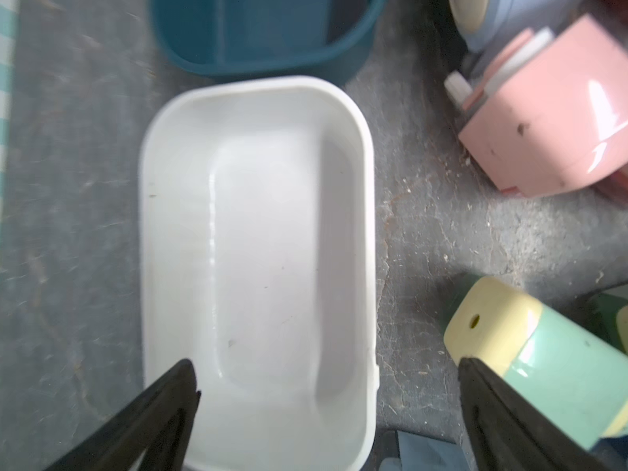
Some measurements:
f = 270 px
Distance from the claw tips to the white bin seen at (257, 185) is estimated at 18 cm.
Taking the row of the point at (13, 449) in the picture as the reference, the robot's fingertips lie above it.
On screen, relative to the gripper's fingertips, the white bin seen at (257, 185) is higher.
